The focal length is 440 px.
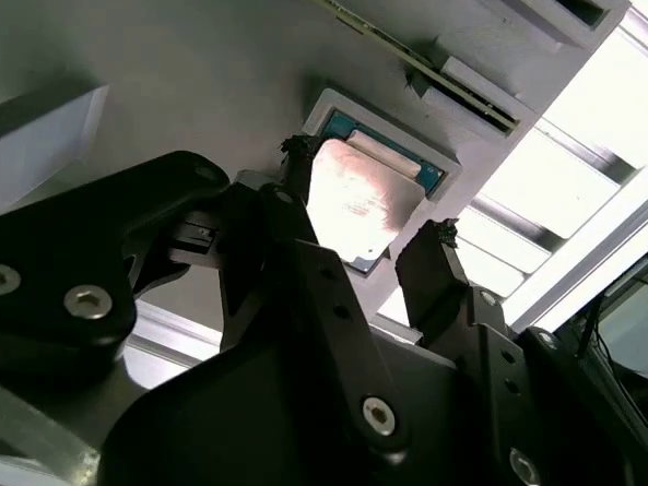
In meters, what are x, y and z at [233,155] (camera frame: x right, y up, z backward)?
(-0.035, 0.034, -0.168)

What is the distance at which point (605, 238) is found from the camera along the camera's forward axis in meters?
0.191

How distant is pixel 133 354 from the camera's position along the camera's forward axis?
0.240 m

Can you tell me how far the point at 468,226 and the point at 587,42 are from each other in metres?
0.087

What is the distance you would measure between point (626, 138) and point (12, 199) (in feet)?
0.716

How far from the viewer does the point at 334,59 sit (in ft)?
0.482

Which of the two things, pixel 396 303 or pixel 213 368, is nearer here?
pixel 213 368

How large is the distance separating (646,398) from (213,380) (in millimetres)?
1871

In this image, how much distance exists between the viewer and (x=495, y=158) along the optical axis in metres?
0.164

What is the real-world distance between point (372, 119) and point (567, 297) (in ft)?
0.455

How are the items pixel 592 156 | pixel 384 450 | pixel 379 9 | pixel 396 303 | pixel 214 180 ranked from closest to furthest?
pixel 384 450 < pixel 214 180 < pixel 379 9 < pixel 592 156 < pixel 396 303

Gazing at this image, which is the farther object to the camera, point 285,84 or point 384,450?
point 285,84

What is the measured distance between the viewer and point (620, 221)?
0.610 feet

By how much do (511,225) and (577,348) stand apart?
3.204 ft

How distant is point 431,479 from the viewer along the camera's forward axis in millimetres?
63

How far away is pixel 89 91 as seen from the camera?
150mm

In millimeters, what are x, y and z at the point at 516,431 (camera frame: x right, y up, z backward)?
(32, -31, -72)

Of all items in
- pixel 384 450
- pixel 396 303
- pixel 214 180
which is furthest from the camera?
pixel 396 303

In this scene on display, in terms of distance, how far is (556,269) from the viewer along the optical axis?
7.91 inches

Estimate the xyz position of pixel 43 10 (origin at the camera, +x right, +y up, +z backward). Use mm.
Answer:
(-93, 77, -142)

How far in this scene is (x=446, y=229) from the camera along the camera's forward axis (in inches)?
5.70

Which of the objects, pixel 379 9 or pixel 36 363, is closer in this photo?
pixel 36 363
